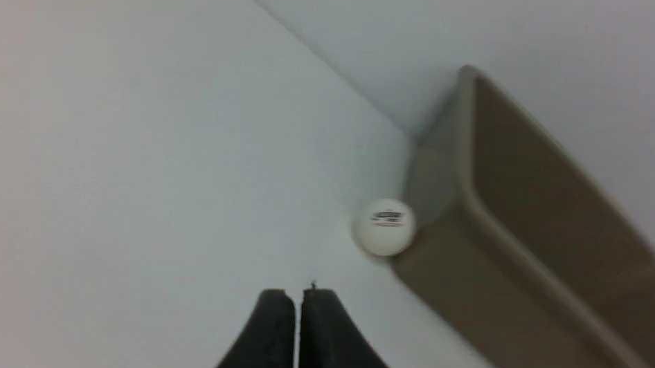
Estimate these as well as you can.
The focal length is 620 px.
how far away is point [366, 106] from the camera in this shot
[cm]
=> 60 cm
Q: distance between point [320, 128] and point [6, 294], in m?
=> 0.31 m
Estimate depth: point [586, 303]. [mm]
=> 646 mm
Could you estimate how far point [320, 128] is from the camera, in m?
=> 0.51 m
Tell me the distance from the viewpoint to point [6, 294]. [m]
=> 0.24 m
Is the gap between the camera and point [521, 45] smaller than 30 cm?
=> no
